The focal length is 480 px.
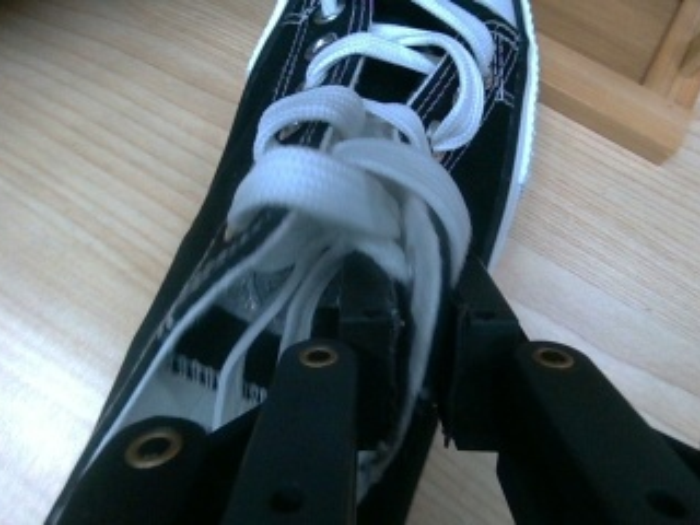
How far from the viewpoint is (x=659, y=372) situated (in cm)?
15.2

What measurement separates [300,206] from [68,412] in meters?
0.10

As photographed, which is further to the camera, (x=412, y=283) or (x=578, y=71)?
(x=578, y=71)

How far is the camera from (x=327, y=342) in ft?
0.24

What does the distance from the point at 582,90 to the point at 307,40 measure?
0.11 m

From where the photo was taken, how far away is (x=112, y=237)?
154 mm

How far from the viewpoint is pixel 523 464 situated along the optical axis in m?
0.07

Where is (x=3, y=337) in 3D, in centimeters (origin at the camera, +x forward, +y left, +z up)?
(14.2, 10.3, -2.2)

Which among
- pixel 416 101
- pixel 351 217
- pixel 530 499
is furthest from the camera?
pixel 416 101

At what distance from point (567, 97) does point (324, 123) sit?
0.12 metres

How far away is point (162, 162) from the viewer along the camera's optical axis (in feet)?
0.54

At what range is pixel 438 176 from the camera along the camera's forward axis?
9.4 cm

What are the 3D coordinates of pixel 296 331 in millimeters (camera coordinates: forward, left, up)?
(99, 11, -14)

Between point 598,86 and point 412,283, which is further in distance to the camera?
point 598,86

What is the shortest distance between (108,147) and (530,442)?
0.16 meters

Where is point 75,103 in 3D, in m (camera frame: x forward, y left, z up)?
(0.169, 0.097, 0.056)

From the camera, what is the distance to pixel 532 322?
0.507 feet

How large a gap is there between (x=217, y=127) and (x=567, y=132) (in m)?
0.13

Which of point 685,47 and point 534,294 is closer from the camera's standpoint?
point 534,294

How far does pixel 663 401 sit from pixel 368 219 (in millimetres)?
125

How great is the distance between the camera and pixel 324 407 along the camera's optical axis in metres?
0.06

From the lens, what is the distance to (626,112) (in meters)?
0.17

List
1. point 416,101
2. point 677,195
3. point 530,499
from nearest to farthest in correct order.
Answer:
point 530,499
point 416,101
point 677,195
